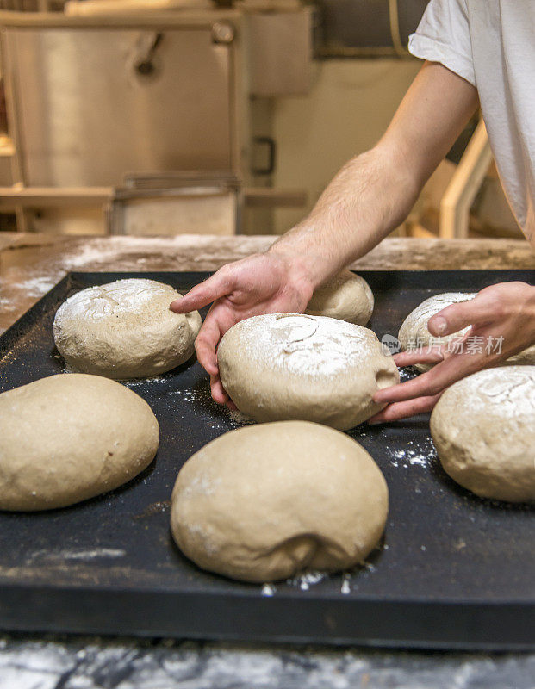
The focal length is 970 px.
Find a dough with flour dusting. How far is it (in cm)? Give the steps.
Position in the image: (279, 502)
Endpoints: (172, 511), (386, 493)
Size in the image = sqrt((386 - 172)**2 + (511 - 493)**2) = 215 px
Actual size ~ 20.0 cm
Depth = focal length * actual size / size in the image = 970 * 20.0 / 215 = 90.2 cm
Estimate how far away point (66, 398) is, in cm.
103.0
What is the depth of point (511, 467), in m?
0.969
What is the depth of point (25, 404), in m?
1.020
